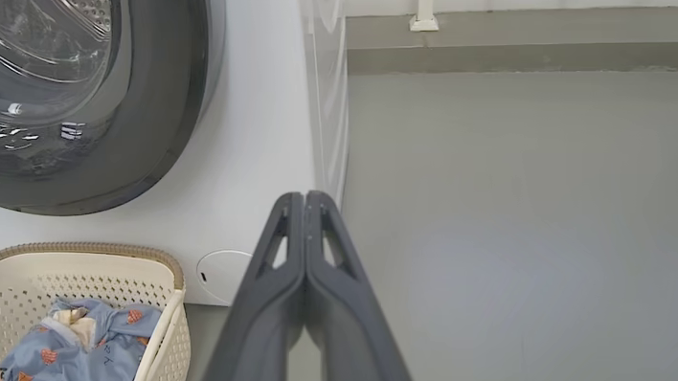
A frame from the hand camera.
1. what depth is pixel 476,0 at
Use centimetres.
123.8
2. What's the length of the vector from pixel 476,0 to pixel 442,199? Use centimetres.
70.6
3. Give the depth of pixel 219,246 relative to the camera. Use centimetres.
54.3
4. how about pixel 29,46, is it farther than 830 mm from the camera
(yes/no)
No.
